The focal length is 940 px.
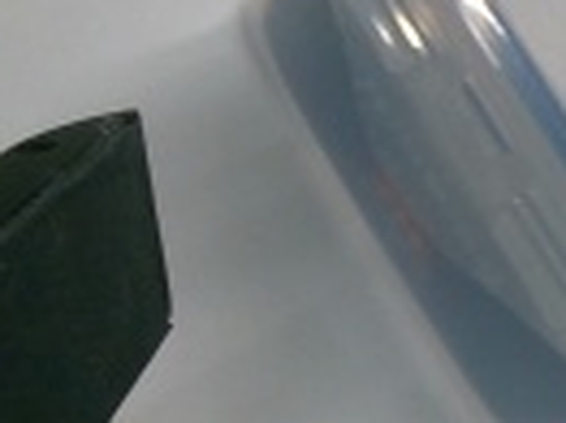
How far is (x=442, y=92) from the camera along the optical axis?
0.13 metres

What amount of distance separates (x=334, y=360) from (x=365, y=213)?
3.0 cm

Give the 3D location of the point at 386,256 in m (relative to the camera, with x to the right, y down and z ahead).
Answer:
(0.021, 0.009, 0.182)

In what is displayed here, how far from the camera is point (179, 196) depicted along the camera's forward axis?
0.18 meters

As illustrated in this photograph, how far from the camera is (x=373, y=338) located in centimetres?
17.6

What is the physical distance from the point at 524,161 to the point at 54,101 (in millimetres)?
89

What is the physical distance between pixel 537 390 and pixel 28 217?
0.13 m

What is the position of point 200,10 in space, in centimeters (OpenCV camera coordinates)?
(-1.5, -4.0, 19.2)

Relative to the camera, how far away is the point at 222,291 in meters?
0.17

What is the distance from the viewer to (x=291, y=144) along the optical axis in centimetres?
18.6

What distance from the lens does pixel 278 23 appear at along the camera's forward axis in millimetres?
196

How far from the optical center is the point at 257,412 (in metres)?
0.17

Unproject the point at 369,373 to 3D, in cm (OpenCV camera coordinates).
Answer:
(1.6, 3.0, 17.3)

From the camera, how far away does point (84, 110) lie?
177mm

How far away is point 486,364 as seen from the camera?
7.08 inches
